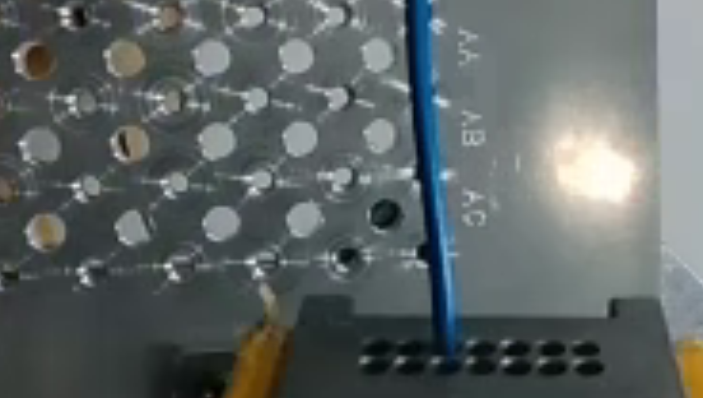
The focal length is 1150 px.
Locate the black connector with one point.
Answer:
(479,384)

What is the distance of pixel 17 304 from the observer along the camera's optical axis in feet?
0.922

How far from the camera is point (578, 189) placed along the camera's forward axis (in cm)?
29.0

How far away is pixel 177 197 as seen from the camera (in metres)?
0.282

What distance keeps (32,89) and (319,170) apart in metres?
0.069

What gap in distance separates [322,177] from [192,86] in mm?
38

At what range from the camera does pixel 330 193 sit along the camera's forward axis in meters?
0.285

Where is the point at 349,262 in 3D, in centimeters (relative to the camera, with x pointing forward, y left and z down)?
(28.7, 0.0, 1.6)

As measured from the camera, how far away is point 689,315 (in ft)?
1.022

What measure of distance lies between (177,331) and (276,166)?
0.047 metres

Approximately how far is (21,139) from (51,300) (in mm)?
38

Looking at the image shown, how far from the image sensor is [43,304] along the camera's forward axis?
28.2 cm

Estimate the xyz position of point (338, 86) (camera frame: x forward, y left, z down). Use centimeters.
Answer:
(28.4, 0.3, -2.8)

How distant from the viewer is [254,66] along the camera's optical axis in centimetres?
28.1

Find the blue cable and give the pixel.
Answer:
[422, 1]

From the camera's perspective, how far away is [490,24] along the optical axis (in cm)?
28.5
